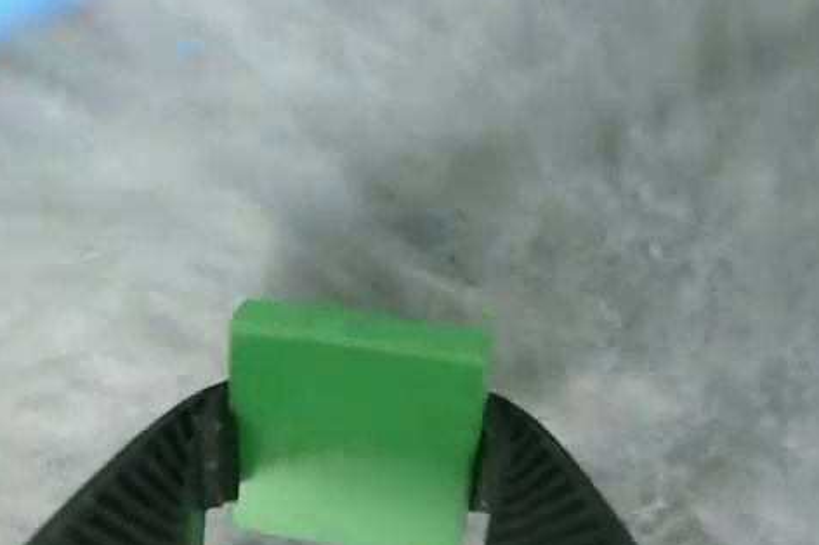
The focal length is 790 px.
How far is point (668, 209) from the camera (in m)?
0.120
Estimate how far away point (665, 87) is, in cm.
11.2
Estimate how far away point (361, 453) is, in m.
0.115
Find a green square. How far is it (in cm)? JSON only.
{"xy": [360, 422], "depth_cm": 11.3}
